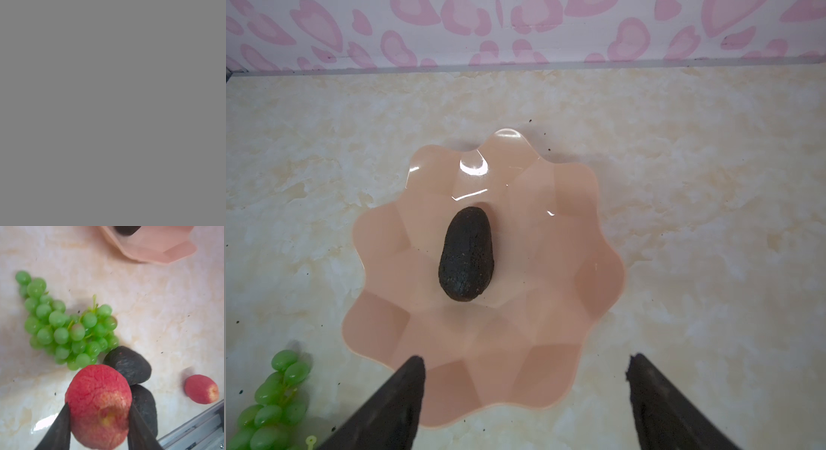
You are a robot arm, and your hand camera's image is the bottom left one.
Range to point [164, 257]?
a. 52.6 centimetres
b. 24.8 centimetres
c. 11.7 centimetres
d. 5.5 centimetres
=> b
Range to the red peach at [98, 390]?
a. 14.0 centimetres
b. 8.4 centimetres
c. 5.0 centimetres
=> b
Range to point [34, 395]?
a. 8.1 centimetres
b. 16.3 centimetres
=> b
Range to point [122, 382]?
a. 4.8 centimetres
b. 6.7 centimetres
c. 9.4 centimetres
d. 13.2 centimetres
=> c
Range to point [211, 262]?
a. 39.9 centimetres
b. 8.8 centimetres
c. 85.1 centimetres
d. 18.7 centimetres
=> a
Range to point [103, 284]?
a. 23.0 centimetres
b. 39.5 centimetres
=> a
